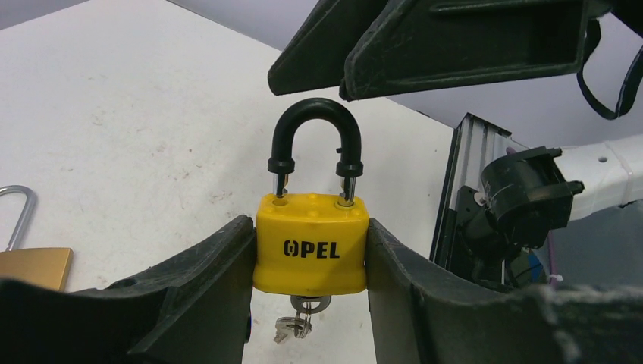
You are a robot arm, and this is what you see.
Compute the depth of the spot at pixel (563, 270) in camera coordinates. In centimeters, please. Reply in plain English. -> The spot at pixel (563, 270) is at a depth of 45.2cm.
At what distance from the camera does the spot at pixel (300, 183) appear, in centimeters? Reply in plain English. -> The distance between the lens and the spot at pixel (300, 183) is 43.8cm.
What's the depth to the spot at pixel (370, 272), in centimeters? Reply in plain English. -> The estimated depth of the spot at pixel (370, 272) from the camera is 12.6cm.
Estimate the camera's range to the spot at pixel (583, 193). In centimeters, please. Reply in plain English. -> Relative to the camera, the spot at pixel (583, 193) sits at a depth of 30.7cm.
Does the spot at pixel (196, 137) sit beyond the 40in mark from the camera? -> no
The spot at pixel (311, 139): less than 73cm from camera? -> yes
